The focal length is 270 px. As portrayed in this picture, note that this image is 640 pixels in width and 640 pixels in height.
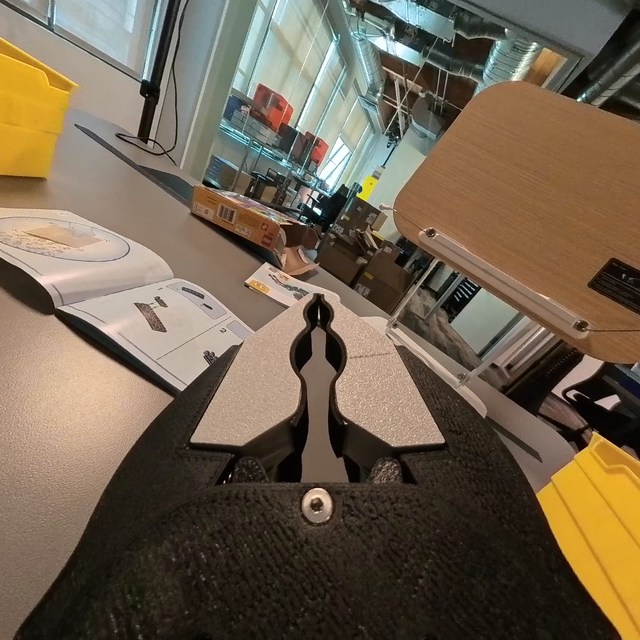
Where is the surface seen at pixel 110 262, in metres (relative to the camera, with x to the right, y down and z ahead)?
(-0.170, -0.046, 0.218)

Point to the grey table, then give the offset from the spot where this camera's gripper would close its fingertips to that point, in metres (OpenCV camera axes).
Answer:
[69, 398], offset (-0.129, 0.054, -0.014)

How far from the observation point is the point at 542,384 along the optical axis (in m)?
2.347

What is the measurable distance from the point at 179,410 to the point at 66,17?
3513 millimetres

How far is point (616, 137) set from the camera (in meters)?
0.305

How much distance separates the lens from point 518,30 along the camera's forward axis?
6.469 feet

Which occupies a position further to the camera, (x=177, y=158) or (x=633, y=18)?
(x=177, y=158)

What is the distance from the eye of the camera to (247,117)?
10.300 ft

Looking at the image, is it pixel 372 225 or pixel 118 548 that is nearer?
pixel 118 548

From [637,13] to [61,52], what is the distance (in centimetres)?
412.7

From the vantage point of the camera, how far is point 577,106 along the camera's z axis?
12.55 inches

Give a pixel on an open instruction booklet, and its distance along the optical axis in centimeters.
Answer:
[114,287], 21.1 centimeters

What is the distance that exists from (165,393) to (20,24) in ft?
10.728

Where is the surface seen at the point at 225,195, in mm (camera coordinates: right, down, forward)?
(-153, -201, 434)

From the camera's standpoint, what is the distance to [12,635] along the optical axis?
8.1 centimetres

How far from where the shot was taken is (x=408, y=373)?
0.084 metres

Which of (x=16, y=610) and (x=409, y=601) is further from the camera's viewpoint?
(x=16, y=610)

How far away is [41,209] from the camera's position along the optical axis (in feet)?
0.812

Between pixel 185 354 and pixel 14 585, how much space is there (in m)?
0.123
